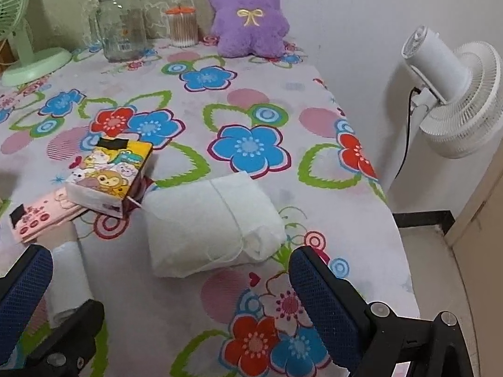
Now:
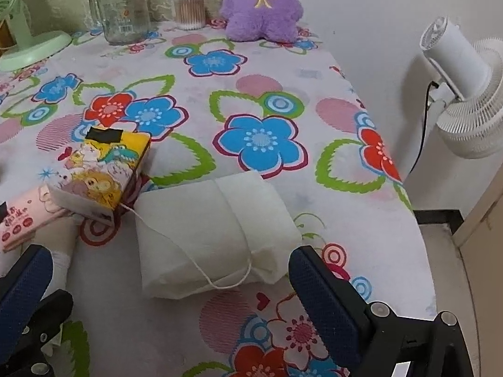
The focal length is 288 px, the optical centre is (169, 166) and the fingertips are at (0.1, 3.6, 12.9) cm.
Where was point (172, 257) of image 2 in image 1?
[176, 242]
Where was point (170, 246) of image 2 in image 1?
[173, 234]
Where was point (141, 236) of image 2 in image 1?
[149, 226]
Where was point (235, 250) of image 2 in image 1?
[229, 236]
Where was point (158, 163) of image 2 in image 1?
[159, 168]
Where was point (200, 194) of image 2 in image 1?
[197, 192]
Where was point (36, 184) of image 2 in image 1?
[51, 188]
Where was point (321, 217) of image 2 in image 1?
[303, 210]
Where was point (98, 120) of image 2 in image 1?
[104, 132]
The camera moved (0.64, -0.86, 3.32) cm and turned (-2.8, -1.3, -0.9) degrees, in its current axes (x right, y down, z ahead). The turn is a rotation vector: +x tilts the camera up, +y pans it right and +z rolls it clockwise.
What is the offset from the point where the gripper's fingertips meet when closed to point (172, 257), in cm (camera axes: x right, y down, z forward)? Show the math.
Same point in image 1: (176, 242)
Lens distortion: small
With the camera's turn undone = (176, 242) rotated by (2.8, 1.3, 0.9) degrees = (181, 227)
Parallax in y = 227 - 257 = -30 px
Pixels from centre = 227 - 166 = 61 px
Depth = (focal length × move down - pixels from centre × move ahead) / parallax = (288 × (-0.86) - 61 × 3.32) / (-30) = (-247.68 - 202.52) / (-30) = -450.2 / (-30) = 15.0 cm
Right of the camera ≈ 0.2 cm
Down from the camera ≈ 4.9 cm
Offset = (right, down, depth) - fingertips = (0.2, 4.9, 15.0) - (0.1, 3.6, 12.9) = (0.1, 1.3, 2.1) cm
Between the fingers? no
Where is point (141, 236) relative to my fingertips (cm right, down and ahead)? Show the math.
Same point in image 1: (149, 226)
Lens distortion: small
With the camera's turn undone = (149, 226) rotated by (2.8, 1.3, 0.9) degrees = (155, 211)
Parallax in y = 211 - 236 = -25 px
Pixels from centre = 211 - 166 = 45 px
Depth = (focal length × move down - pixels from centre × move ahead) / parallax = (288 × (-0.86) - 45 × 3.32) / (-25) = (-247.68 - 149.4) / (-25) = -397.08 / (-25) = 15.9 cm
Right of the camera = (x - centre x) × depth / focal length = (141 - 169) × 15.9 / 288 = -1.5 cm
Down from the camera = (y - centre y) × depth / focal length = (236 - 166) × 15.9 / 288 = 3.9 cm
Offset = (right, down, depth) - fingertips = (-1.5, 3.9, 15.9) - (0.1, 3.6, 12.9) = (-1.6, 0.3, 3.0) cm
Between the fingers? no
